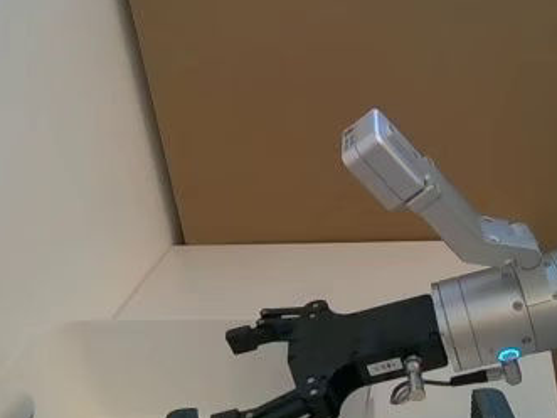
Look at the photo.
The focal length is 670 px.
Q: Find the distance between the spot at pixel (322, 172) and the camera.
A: Approx. 85.7 centimeters.
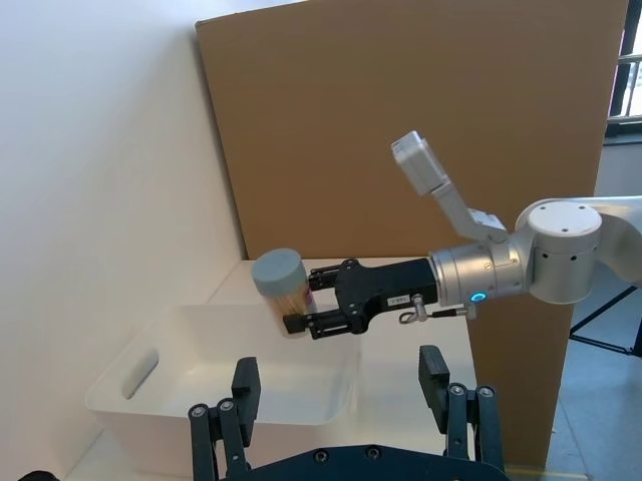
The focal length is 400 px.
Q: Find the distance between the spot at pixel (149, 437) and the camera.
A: Approx. 42.0 centimeters.
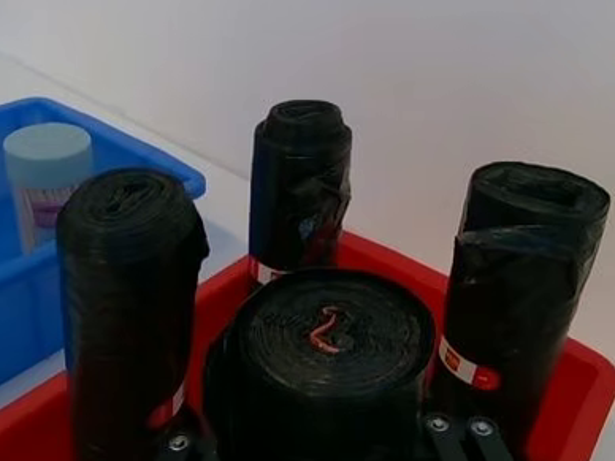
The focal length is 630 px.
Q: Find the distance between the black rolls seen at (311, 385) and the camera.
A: Approx. 12.4 centimeters.
